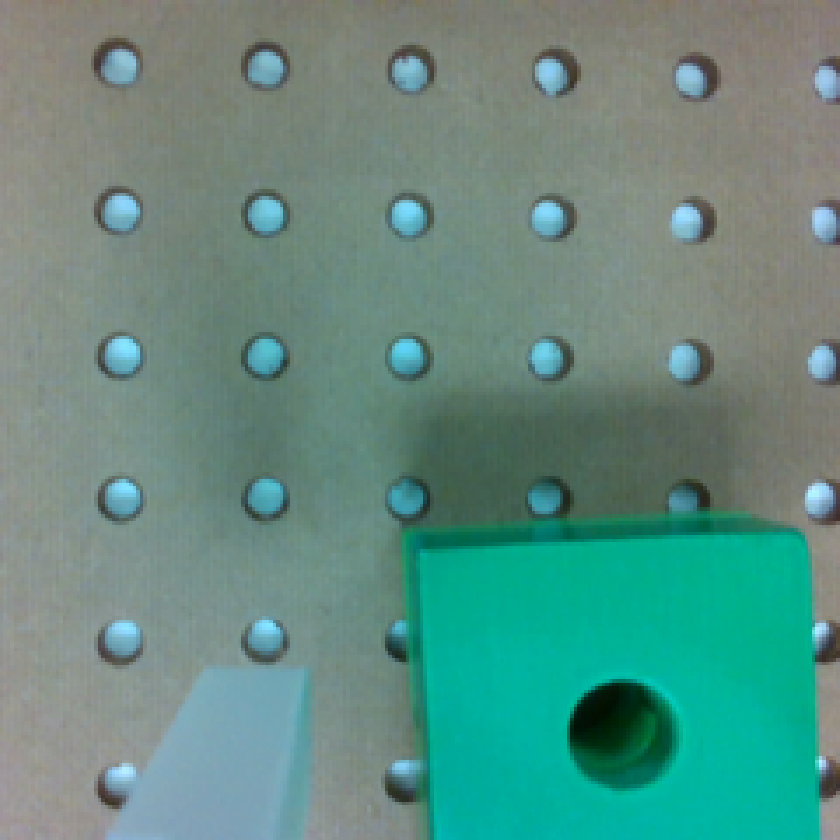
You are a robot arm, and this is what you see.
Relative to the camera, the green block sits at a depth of 16.3 cm.
